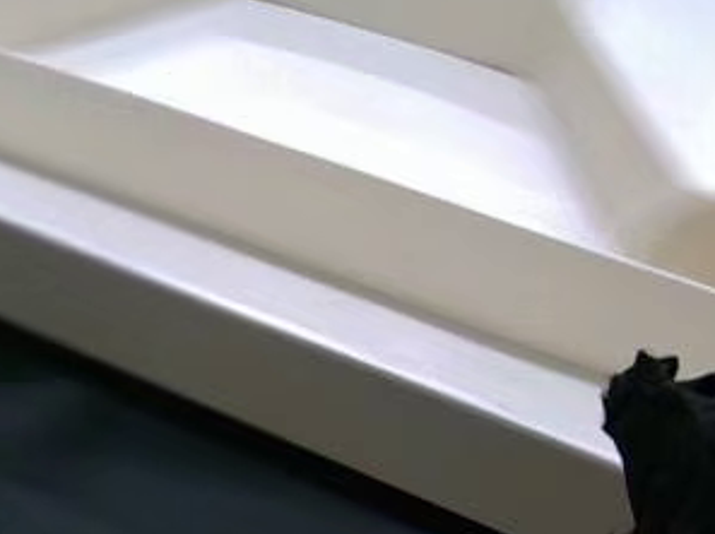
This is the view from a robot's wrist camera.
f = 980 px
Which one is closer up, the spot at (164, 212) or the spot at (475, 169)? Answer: spot at (164, 212)
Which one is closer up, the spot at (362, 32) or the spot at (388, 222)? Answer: spot at (388, 222)
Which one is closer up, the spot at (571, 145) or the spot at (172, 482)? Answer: spot at (172, 482)
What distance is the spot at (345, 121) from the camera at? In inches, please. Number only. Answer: 9.9
